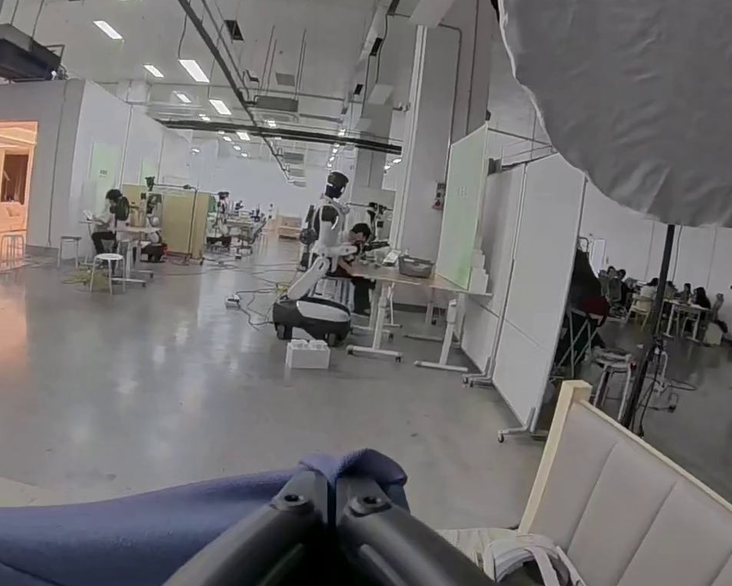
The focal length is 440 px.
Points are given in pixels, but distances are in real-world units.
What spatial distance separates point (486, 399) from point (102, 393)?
2.634m

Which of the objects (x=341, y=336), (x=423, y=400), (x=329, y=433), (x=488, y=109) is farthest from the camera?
(x=488, y=109)

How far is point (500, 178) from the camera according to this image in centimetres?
366.3

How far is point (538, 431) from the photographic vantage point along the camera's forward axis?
253.0 centimetres

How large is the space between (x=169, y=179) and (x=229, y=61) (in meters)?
2.180

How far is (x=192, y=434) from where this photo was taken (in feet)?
6.702

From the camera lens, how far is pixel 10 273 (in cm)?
440.2

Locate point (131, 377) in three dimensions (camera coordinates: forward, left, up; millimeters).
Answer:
(2572, 1545, -559)

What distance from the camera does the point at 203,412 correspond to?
2.320 metres

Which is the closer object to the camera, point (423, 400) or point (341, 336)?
point (423, 400)

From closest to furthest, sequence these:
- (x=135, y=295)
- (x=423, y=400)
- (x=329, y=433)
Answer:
(x=329, y=433)
(x=423, y=400)
(x=135, y=295)

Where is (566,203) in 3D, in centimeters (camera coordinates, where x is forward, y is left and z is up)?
(238.7, -118.8, 52.6)

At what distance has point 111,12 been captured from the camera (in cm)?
496.4

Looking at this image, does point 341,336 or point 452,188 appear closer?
point 341,336

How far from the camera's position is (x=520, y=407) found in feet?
8.763

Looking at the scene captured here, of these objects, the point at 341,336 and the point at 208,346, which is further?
the point at 341,336

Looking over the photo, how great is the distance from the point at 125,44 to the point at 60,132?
1.824 metres

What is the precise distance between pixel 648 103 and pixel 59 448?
240.8 centimetres

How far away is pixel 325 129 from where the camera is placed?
6.714 m

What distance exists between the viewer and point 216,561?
65 mm

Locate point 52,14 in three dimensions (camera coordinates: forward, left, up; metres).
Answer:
(4.542, 4.641, 4.288)

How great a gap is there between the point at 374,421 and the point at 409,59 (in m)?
5.579

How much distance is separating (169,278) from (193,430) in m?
3.905
